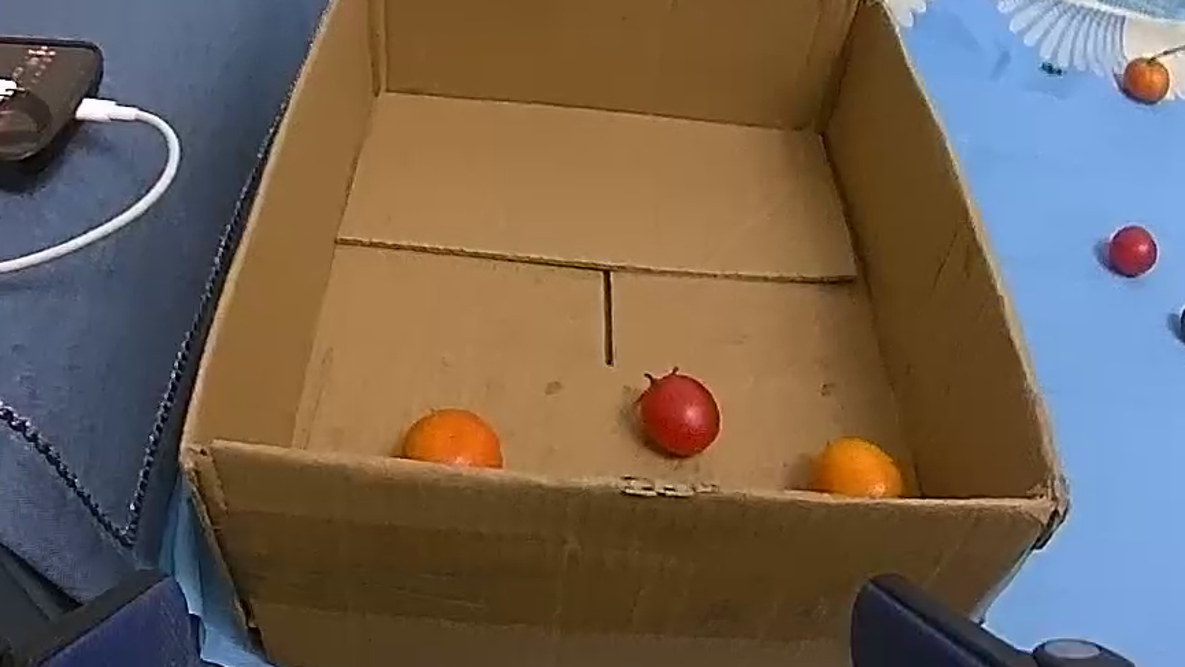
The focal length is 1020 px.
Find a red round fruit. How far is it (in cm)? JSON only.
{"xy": [678, 412], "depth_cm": 40.9}
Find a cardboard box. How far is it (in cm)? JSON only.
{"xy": [550, 177], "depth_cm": 54.2}
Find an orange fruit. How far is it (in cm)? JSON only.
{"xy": [845, 469], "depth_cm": 38.2}
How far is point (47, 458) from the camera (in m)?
0.307
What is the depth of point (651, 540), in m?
0.303
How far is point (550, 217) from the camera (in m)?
0.520
